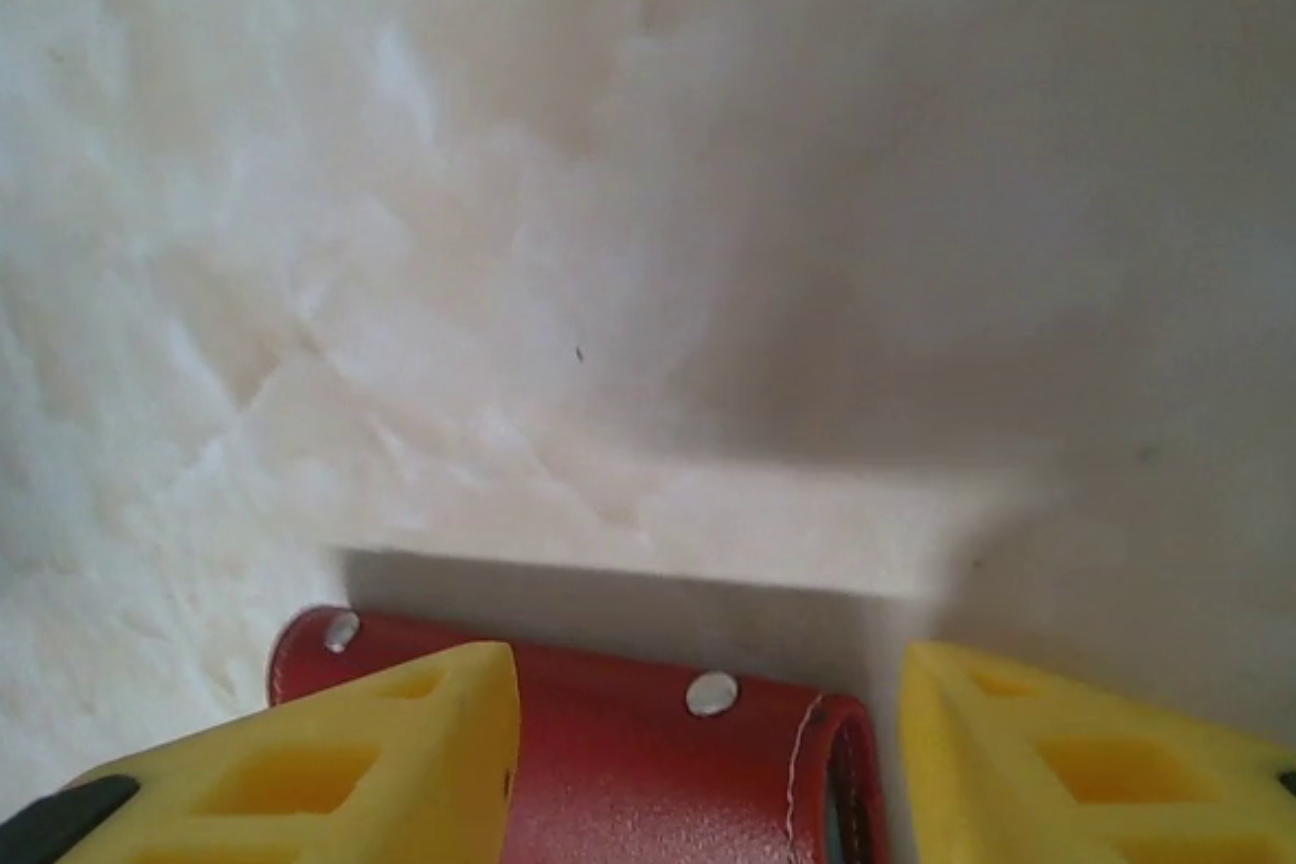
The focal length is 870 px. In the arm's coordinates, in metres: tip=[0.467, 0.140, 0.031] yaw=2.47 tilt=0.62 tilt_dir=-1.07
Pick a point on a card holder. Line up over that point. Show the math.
Card holder: pixel (658, 777)
Spot straight below the gripper: (783, 615)
Error right in the image ≈ -0.008 m
Error up in the image ≈ -0.017 m
Image right, in the arm's axes = (cos(yaw), sin(yaw)) = (cos(2.47), sin(2.47)) = (-0.783, 0.622)
Image up, in the arm's axes = (-sin(yaw), cos(yaw)) = (-0.622, -0.783)
Move = error right × image right + error up × image up = -0.008 × (-0.783, 0.622) + (-0.017) × (-0.622, -0.783) = (0.017, 0.008) m
New position = tip + move = (0.467, 0.140) + (0.017, 0.008) = (0.484, 0.148) m
Length of the move = √(0.017² + 0.008²) = 0.019 m
Lined up to begin with (within 0.02 m)? 0.019 < 0.02, so yes
